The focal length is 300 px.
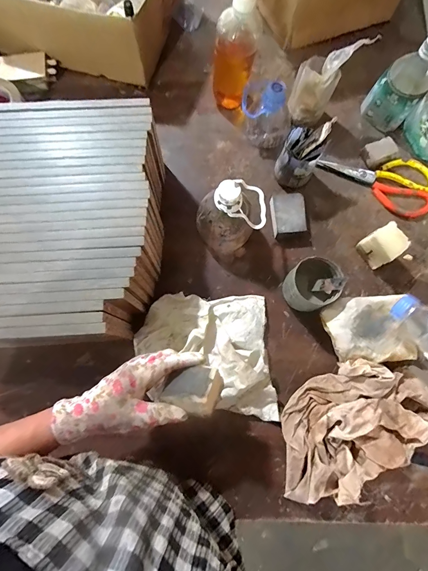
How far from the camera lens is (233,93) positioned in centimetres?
54.2

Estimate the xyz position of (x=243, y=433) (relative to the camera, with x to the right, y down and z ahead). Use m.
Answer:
(0.046, 0.231, 0.476)

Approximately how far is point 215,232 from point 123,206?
0.446ft

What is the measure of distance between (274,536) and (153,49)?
1.470 meters

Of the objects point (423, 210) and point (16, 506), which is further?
point (423, 210)

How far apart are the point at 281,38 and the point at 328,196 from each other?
1.075ft

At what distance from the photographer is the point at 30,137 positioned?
1.306 feet

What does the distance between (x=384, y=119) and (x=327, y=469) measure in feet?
1.899

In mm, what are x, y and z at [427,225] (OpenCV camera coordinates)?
(371, -103, 528)

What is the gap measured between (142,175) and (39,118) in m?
0.163

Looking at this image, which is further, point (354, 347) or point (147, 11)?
point (147, 11)

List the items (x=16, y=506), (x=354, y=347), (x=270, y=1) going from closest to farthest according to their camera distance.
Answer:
(x=16, y=506) < (x=354, y=347) < (x=270, y=1)

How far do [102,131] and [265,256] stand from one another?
11.81 inches

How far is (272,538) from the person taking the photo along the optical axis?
1.097m

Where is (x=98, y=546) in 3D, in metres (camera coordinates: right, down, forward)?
(-0.084, 0.189, 0.220)

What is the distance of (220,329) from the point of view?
458 mm

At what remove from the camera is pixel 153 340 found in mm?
459

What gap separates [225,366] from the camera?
432 mm

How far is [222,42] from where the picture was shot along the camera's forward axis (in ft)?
1.473

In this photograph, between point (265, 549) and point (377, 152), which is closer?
point (377, 152)

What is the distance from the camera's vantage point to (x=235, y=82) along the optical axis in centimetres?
51.8

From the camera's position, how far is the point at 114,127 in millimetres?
405

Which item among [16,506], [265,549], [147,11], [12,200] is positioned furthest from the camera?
[265,549]
